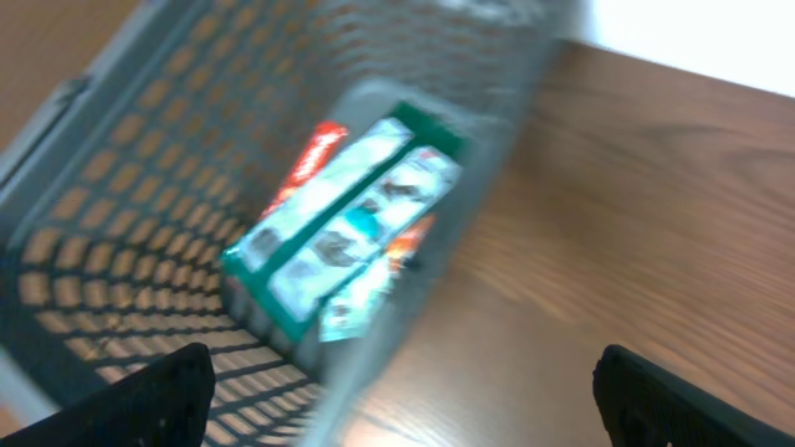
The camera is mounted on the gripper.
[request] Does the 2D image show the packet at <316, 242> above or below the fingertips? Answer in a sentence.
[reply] In the 2D image, the packet at <316, 242> is above the fingertips.
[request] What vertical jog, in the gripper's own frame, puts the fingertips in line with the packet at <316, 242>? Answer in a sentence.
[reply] The up/down offset of the packet at <316, 242> from the tool axis, in the tool frame, is 5.4 in down.
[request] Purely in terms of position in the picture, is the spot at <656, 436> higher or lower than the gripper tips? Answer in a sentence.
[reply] The spot at <656, 436> is lower in the picture.
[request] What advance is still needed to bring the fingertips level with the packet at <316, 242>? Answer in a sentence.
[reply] To be level with the packet at <316, 242>, the gripper must still advance 12.2 in.
